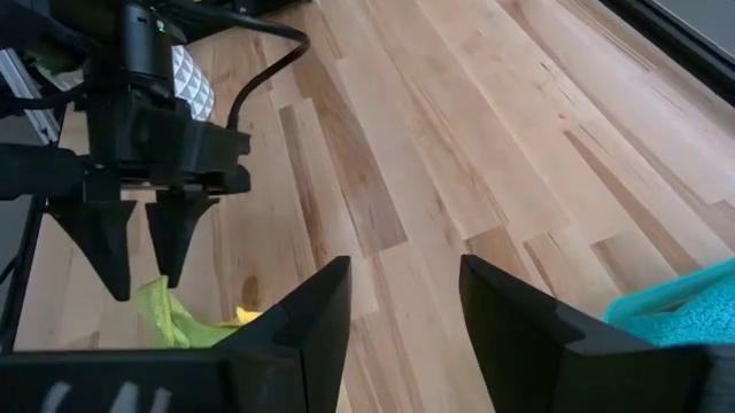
* **estimated depth of pixel column 291, row 65:** 51.0 centimetres.
* **real distance pixel column 360, row 184 to pixel column 306, row 164:** 7.1 centimetres.
* **depth at pixel column 405, row 208:** 35.9 centimetres.
* **sensor-to-pixel column 306, row 164 distance:** 41.2 centimetres.
* **pixel column 360, row 184 distance from viewpoint:** 38.4 centimetres.
* **d(pixel column 405, row 208, pixel column 417, row 225):** 2.2 centimetres.
